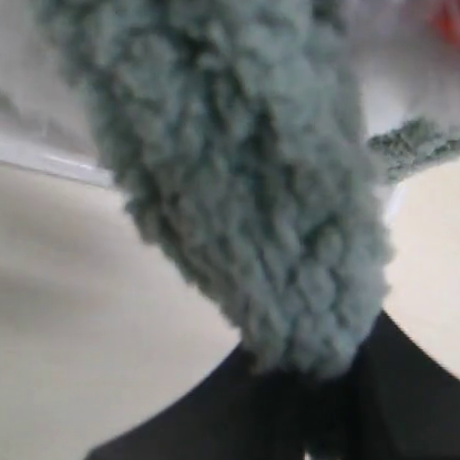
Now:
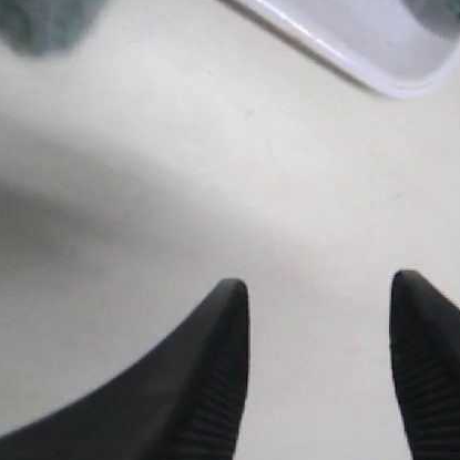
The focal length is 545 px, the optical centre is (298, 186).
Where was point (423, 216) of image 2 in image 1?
[409, 320]
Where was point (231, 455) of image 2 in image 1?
on the gripper
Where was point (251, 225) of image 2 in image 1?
hidden
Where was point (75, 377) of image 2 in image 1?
out of view
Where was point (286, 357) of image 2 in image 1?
out of view
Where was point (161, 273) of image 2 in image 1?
hidden
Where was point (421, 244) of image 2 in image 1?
hidden
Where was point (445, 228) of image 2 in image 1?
[433, 326]
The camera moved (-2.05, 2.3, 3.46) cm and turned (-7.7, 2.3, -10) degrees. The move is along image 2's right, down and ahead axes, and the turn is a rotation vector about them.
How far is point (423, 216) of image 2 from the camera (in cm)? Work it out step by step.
Same point in image 1: (409, 320)
Lens distortion: small
With the camera's turn undone = (409, 320) rotated by (7.7, -2.3, 10) degrees = (366, 259)
Disparity in x = 366 - 423 = -57 px
Pixels from centre = 366 - 298 = 68 px
Depth = (focal length · move right - pixels from centre · move ahead) / disparity = (545 · (-2.05) - 68 · 3.46) / (-57) = (-1117.25 - 235.28) / (-57) = -1352.53 / (-57) = 23.7 cm
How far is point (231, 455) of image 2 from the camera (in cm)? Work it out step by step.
Same point in image 1: it moves with the camera, so can't triangulate
Depth ≈ 10.1 cm
